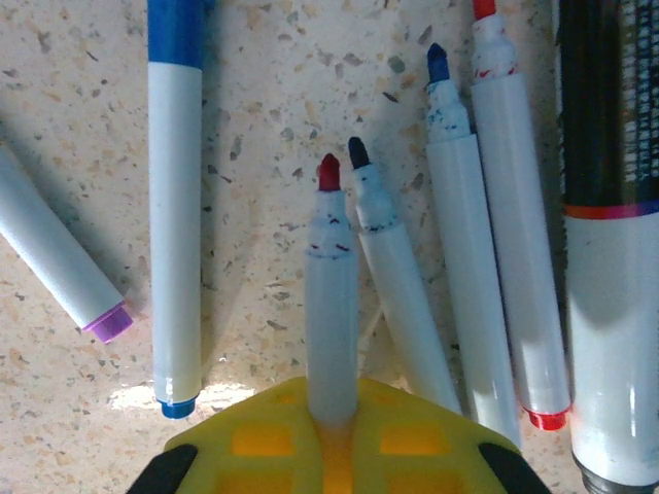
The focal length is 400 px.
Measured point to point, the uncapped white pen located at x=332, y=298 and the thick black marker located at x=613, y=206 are 4.8 cm apart.
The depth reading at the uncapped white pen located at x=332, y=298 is 6.6 cm.
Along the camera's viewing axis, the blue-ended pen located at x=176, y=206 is 7.6 cm out.
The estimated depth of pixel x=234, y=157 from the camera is 8.1 cm.
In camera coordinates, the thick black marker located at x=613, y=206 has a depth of 6.5 cm.
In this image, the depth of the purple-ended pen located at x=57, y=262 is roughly 8.3 cm.
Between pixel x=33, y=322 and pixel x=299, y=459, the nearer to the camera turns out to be pixel x=299, y=459.
